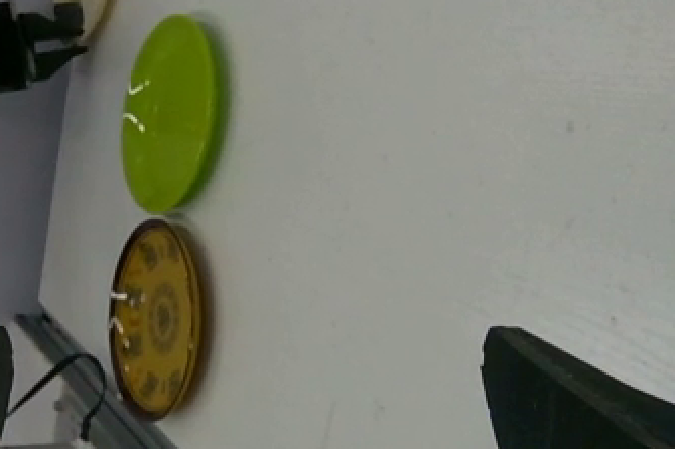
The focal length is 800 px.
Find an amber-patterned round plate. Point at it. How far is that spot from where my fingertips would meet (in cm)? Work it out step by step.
Where the fingertips would meet: at (242, 345), depth: about 14.9 cm
Amber-patterned round plate: at (156, 305), depth: about 61.1 cm
Ahead = object depth - fingertip depth = 61.1 - 14.9 = 46.2 cm
Right of the fingertips: about -7.3 cm
Down from the fingertips: about 4.2 cm
Straight-line distance = sqrt(ahead^2 + right^2 + down^2) = sqrt(46.2^2 + (-7.3)^2 + 4.2^2) = 47.0 cm
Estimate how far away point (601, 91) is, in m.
0.302
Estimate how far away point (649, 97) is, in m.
0.285
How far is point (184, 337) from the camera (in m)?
0.567
